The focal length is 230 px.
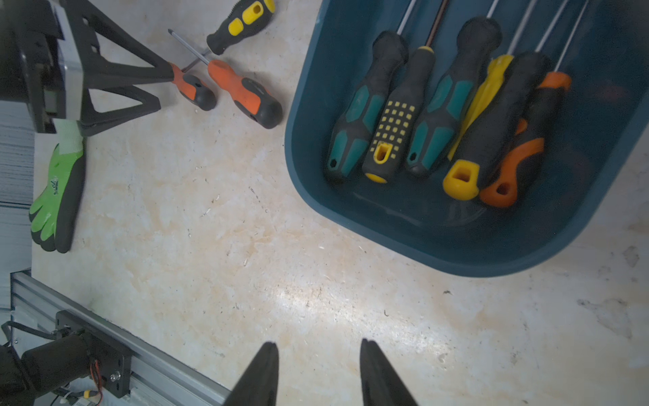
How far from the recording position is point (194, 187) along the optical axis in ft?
0.918

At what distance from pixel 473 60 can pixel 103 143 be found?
477 millimetres

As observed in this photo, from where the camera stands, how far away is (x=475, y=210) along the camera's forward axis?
16.6 centimetres

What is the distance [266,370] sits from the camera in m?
0.075

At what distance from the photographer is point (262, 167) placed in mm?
242

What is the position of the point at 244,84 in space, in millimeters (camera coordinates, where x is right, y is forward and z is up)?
(-71, 213, 114)

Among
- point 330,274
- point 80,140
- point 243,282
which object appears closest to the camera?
point 330,274

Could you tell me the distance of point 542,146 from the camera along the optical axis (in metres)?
0.139

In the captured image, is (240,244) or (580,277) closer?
(580,277)

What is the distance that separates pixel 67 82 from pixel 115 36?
5.3cm

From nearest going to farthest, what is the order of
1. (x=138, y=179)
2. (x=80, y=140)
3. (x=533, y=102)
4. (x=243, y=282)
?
(x=533, y=102)
(x=243, y=282)
(x=138, y=179)
(x=80, y=140)

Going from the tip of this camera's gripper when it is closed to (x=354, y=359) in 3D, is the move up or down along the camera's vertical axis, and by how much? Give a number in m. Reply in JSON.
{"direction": "down", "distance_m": 0.073}

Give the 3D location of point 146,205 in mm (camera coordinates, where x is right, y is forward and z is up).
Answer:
(-241, 315, 12)

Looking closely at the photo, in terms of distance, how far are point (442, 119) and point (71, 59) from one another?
0.268 m

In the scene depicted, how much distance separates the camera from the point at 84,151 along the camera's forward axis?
36.7 centimetres

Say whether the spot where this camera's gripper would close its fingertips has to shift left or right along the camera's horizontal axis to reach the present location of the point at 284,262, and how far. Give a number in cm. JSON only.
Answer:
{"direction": "left", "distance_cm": 3.7}

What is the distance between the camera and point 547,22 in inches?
5.87

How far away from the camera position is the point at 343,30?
0.160 m

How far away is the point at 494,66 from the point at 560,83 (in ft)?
0.121

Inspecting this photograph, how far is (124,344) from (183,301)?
14.6 cm

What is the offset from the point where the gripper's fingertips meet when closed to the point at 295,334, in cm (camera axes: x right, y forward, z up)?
(-2.5, 13.7, -6.3)

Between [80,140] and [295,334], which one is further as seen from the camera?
[80,140]

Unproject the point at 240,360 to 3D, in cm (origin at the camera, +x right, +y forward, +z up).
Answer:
(-9.1, 26.0, -15.5)

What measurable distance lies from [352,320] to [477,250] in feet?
0.392

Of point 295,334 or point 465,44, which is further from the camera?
point 295,334

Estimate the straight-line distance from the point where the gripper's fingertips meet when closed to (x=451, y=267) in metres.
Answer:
0.077

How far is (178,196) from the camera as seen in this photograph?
29.1cm
